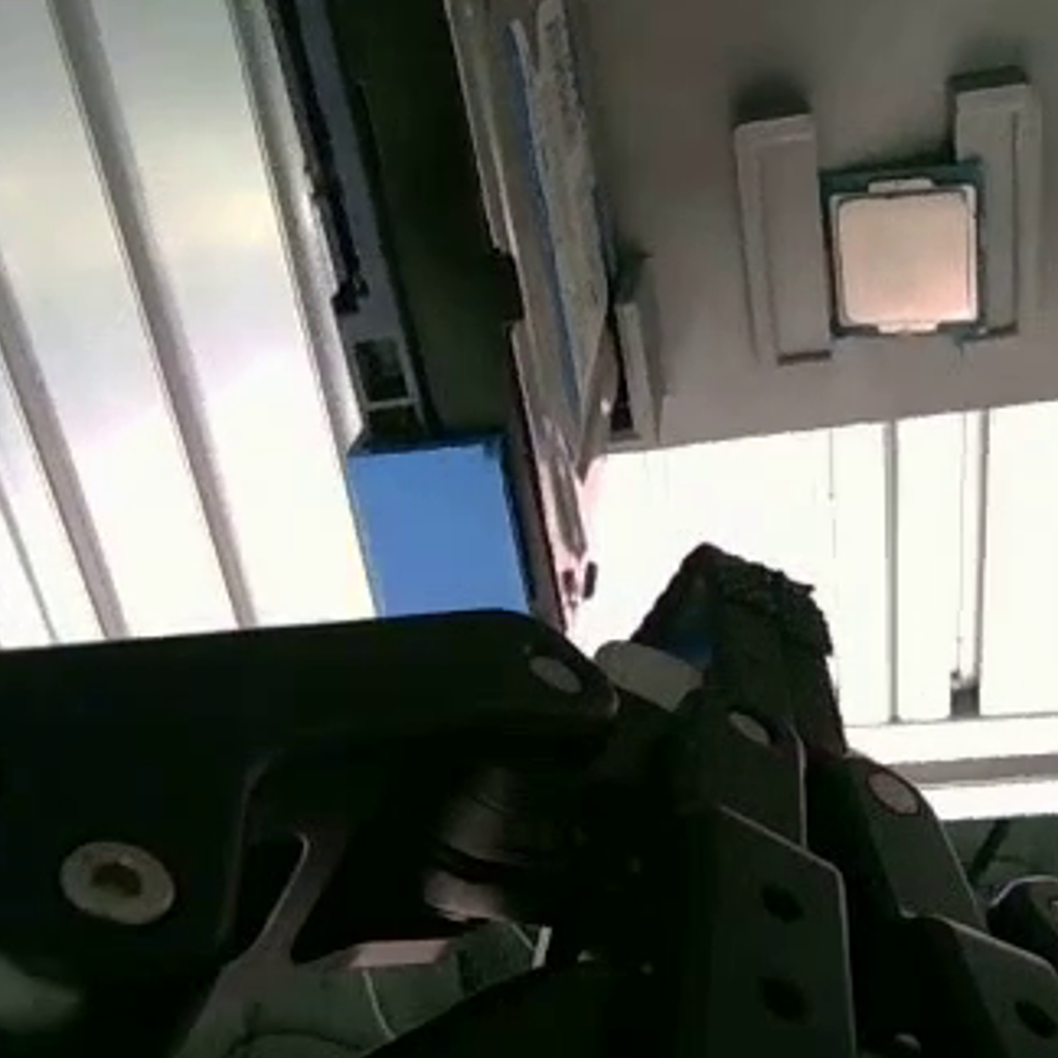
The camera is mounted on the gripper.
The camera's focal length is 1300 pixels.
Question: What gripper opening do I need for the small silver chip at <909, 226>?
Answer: 3.1 centimetres

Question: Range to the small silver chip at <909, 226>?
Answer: 28.7 centimetres

